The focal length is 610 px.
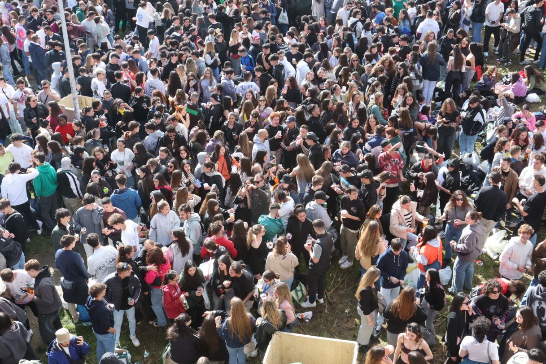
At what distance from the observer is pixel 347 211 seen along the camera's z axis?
896 cm

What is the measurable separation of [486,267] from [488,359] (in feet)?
10.2

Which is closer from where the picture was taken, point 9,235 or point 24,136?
point 9,235

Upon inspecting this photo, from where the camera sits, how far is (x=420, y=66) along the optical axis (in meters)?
12.6

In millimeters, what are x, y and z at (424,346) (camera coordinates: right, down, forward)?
(1684, 1825, 6633)

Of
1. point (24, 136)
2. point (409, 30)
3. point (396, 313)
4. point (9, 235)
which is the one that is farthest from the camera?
point (409, 30)

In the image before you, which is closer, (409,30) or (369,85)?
(369,85)

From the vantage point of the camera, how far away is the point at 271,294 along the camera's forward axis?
7587 millimetres

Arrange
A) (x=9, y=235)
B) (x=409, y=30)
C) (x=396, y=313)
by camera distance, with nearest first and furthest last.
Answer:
1. (x=396, y=313)
2. (x=9, y=235)
3. (x=409, y=30)

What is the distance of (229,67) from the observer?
13.0 m

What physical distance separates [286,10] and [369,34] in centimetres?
375

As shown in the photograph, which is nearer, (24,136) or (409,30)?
(24,136)

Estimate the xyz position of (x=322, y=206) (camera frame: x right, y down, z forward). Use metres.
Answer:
(0.77, 0.37, 9.28)

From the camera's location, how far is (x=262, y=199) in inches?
361

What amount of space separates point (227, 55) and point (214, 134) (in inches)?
167

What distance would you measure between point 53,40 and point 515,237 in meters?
12.0

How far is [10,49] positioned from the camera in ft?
54.3

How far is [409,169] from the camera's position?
413 inches

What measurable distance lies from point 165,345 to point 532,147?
6501 millimetres

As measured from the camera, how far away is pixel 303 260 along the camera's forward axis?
991 cm

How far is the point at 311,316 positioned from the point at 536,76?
8.27 meters

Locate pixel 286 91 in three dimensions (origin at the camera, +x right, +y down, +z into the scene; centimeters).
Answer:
(28, -182, 1220)

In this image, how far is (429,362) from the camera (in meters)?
7.41
